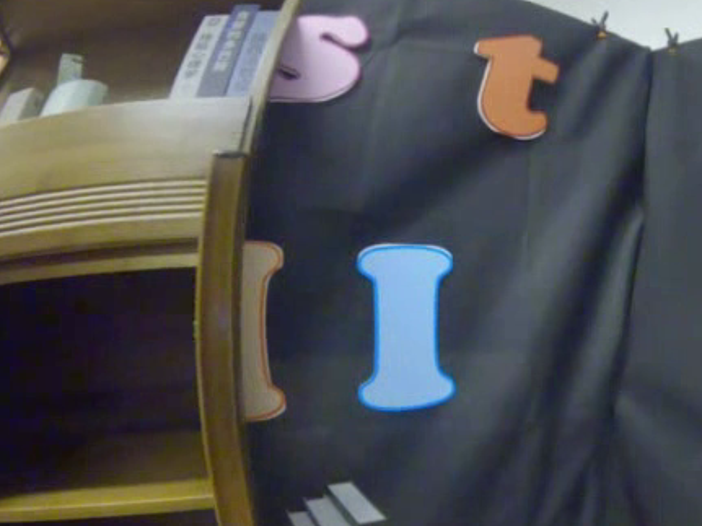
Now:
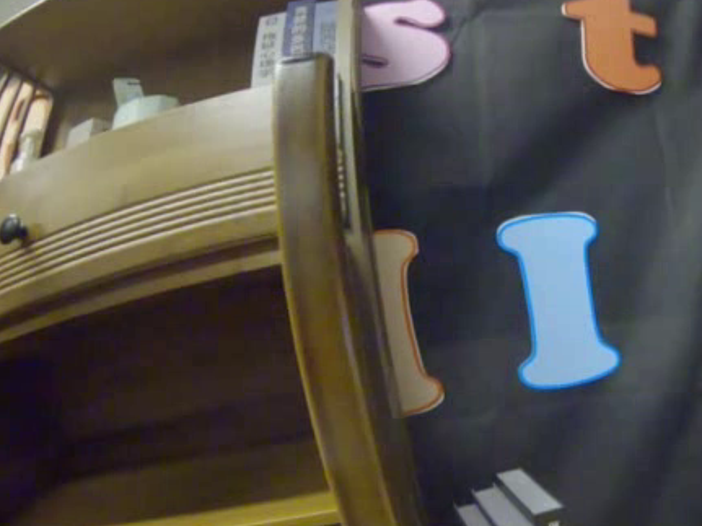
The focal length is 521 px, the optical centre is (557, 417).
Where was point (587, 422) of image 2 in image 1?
[417, 445]
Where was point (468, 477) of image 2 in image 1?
[301, 486]
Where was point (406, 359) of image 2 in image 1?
[254, 368]
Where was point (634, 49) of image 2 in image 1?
[529, 94]
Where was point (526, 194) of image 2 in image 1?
[393, 223]
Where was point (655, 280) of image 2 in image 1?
[498, 318]
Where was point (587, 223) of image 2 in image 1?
[443, 258]
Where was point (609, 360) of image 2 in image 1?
[445, 389]
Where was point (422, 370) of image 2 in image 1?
[268, 380]
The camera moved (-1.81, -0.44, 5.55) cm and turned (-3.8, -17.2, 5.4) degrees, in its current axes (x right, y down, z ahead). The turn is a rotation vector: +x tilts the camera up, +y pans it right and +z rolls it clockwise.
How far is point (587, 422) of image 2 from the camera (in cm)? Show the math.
In image 1: (417, 445)
Lens distortion: small
With the camera's turn undone = (417, 445) rotated by (3.8, 17.2, -5.4) degrees = (578, 415)
Parallax in x = 578 - 587 = -9 px, too small to triangulate
Depth ≈ 83.7 cm
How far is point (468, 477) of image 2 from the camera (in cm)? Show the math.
In image 1: (301, 486)
Lens distortion: too large to triangulate
Depth ≈ 78.0 cm
